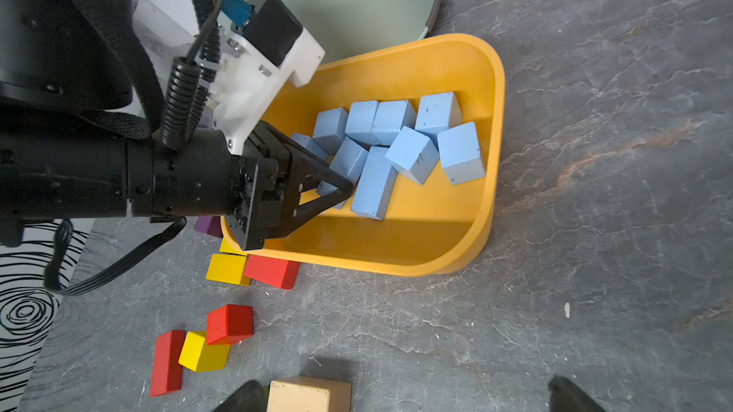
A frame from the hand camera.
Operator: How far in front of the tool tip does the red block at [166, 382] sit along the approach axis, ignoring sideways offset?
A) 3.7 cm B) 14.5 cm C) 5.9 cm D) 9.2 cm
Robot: B
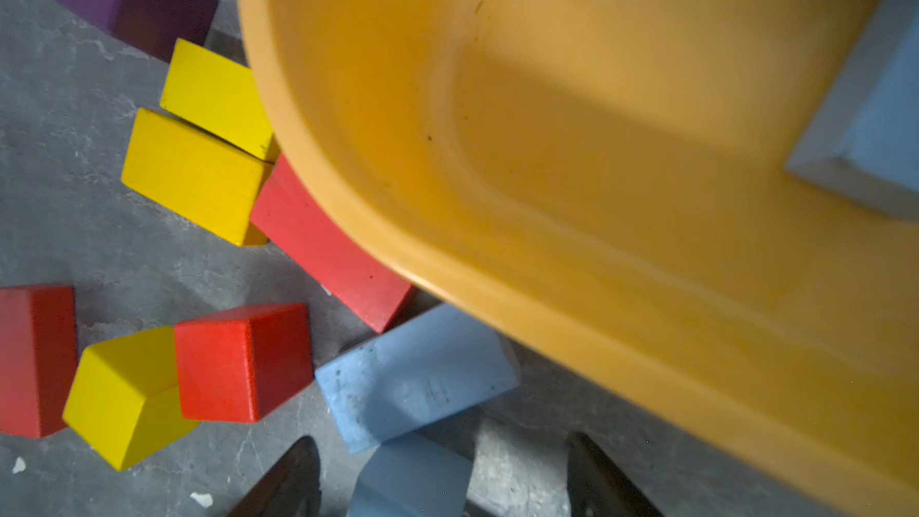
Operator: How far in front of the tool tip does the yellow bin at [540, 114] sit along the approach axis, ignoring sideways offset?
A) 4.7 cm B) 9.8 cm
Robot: A
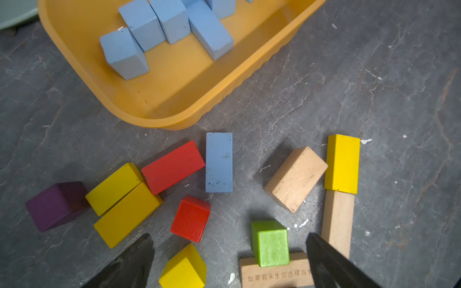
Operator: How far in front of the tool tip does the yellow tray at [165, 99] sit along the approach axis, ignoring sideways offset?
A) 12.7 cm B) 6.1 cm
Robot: A
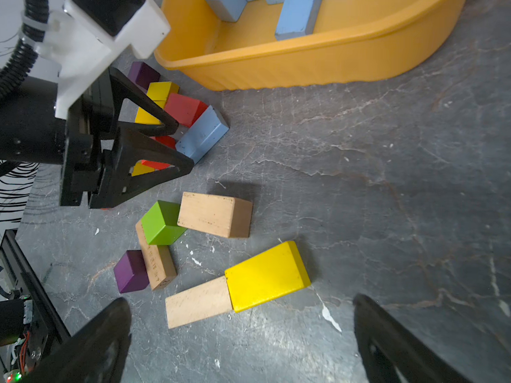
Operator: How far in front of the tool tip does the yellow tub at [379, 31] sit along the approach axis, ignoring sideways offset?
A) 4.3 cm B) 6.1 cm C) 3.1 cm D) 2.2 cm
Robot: B
